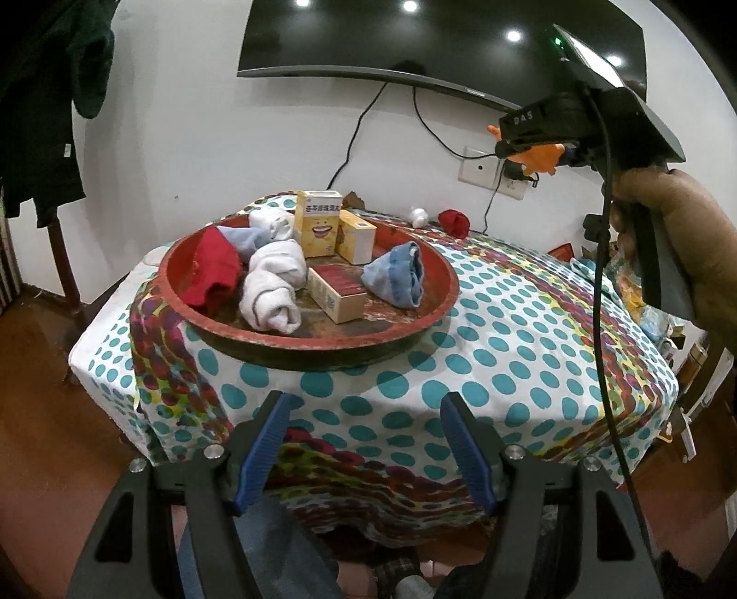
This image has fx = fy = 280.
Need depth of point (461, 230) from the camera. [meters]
roughly 0.546 m
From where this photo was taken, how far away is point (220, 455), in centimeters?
roughly 6.9 cm
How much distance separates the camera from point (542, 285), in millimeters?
roughly 436 mm
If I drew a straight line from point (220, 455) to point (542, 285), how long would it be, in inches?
roughly 20.8 in
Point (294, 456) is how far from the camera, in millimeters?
roughly 282 mm
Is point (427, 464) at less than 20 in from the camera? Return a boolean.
true
